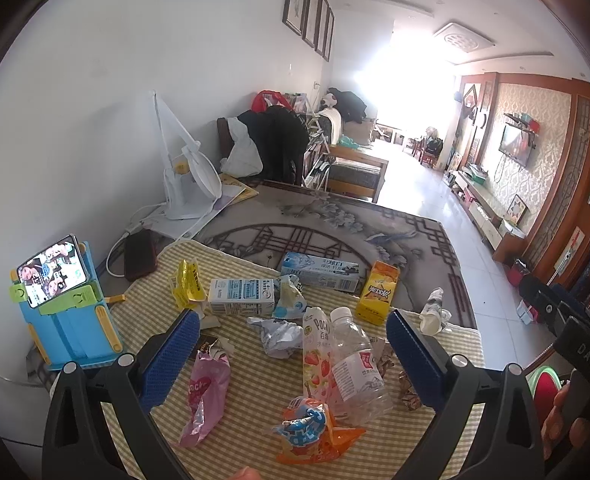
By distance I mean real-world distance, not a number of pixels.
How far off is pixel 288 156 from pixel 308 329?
30.90 inches

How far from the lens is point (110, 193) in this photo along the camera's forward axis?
1.378 feet

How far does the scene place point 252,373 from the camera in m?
0.296

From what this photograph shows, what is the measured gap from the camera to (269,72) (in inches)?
42.19

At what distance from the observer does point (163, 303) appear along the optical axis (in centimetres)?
36.9

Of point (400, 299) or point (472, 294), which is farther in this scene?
point (472, 294)

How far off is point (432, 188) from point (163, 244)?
12.414 ft

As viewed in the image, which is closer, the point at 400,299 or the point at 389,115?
the point at 400,299

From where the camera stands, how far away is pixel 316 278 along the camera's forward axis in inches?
17.01

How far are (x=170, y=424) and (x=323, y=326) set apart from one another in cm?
26.6

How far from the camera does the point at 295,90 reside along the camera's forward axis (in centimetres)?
160.6

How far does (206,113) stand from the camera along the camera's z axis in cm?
70.6

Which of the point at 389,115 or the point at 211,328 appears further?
the point at 389,115

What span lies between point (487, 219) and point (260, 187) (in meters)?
2.760

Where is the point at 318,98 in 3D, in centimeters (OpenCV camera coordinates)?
(28.9, -175.7, 248.0)

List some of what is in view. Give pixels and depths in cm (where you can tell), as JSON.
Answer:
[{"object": "clear bottle", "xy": [355, 365]}, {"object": "checked mat", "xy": [255, 375], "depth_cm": 29.4}]

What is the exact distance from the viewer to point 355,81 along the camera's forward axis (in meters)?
2.875

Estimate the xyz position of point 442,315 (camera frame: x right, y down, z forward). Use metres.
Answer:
(0.292, 0.145, 0.374)
